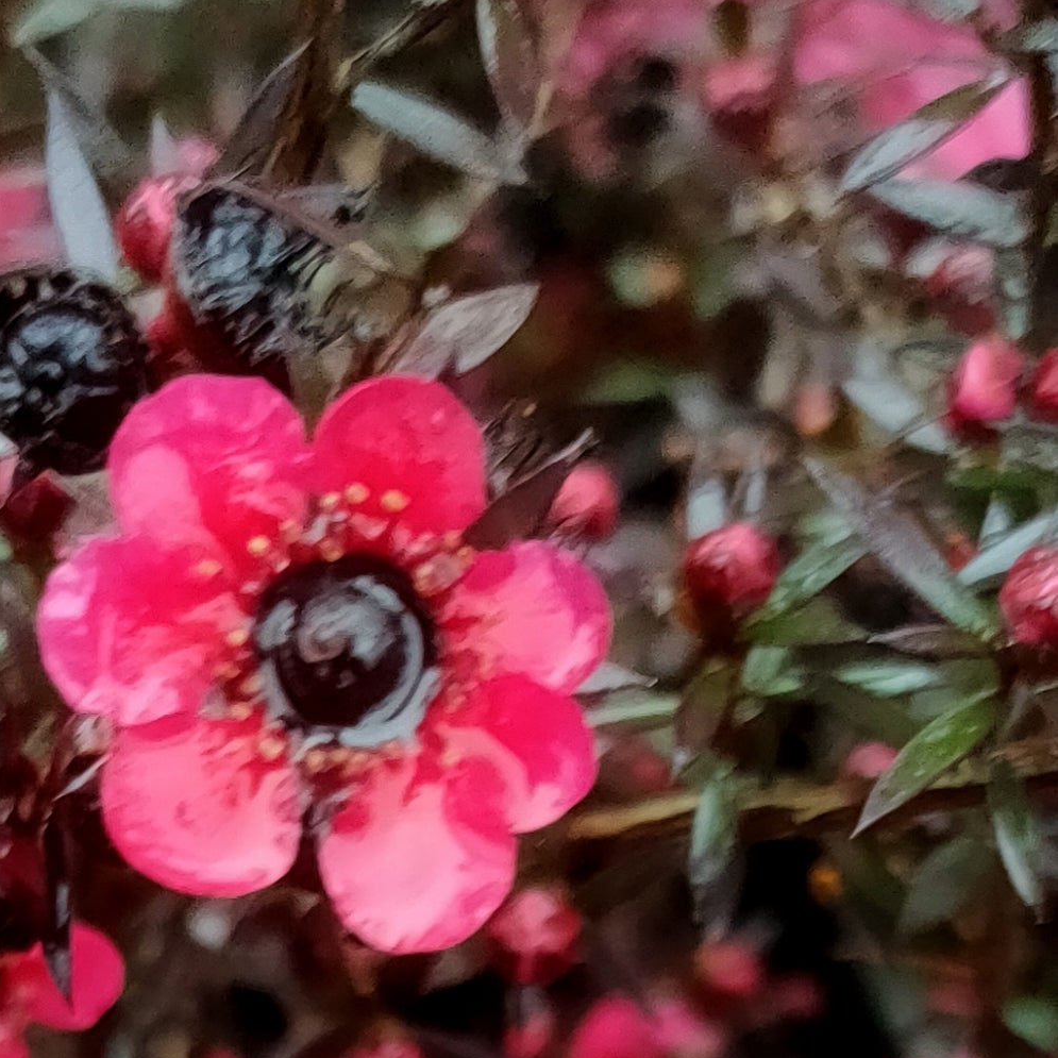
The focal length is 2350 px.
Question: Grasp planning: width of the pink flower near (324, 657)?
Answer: Roughly 1.5 cm

